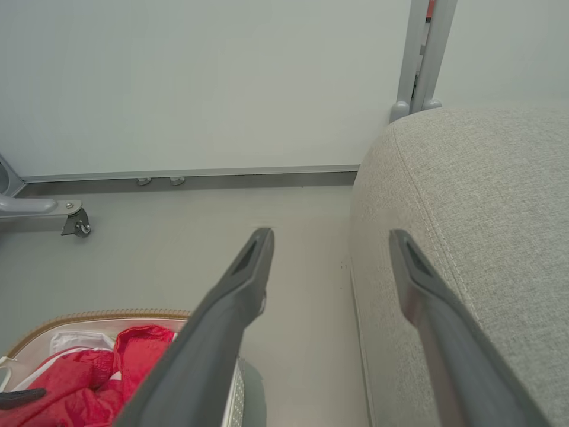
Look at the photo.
The pale wall near (178,77) or the small wheel near (75,223): which one is farther away from the camera? Answer: the small wheel
The point at (240,133) or the point at (479,200): which one is farther away from the camera? Answer: the point at (240,133)
The point at (419,140) or the point at (127,203): which one is farther away from the camera? Answer: the point at (127,203)
The point at (294,212) or the point at (518,366): which one is farther away from the camera? Answer: the point at (294,212)
What's the range from the camera to the point at (363,267)? Report lengths in cm. Answer: approx. 33 cm
